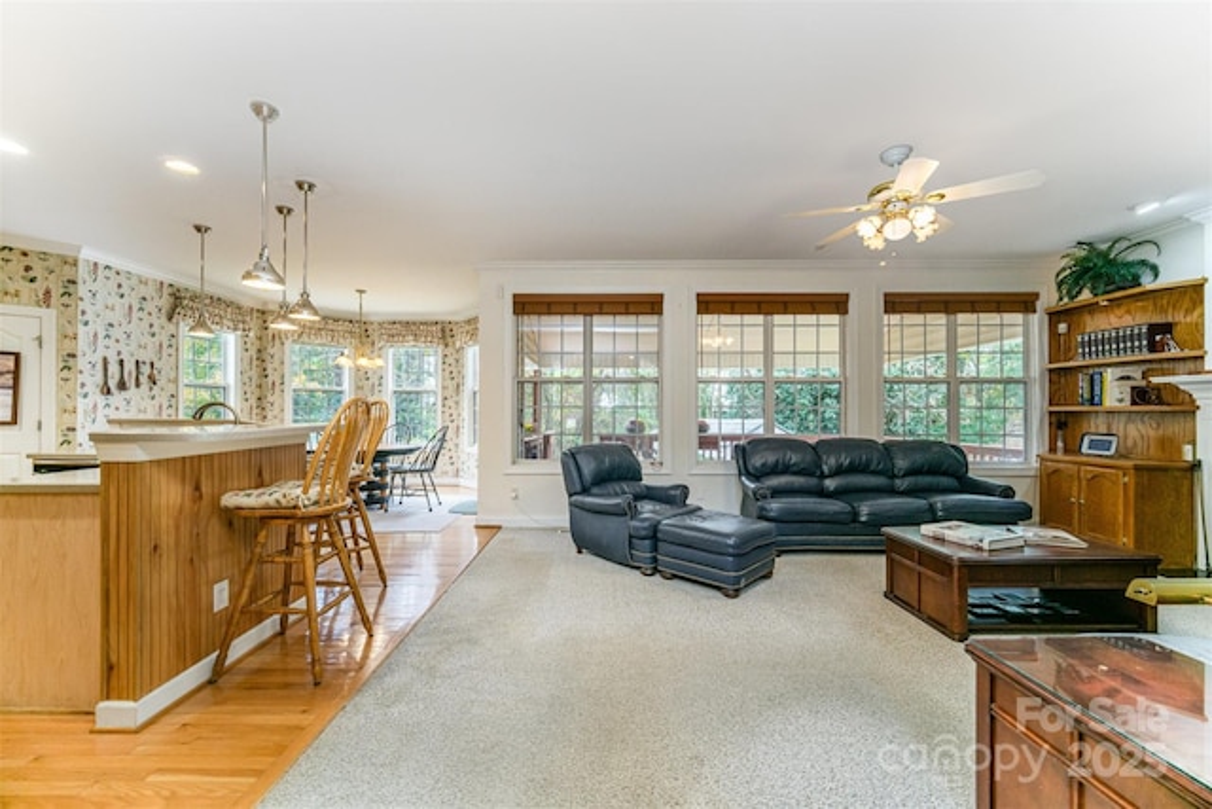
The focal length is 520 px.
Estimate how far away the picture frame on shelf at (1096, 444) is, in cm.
456.4
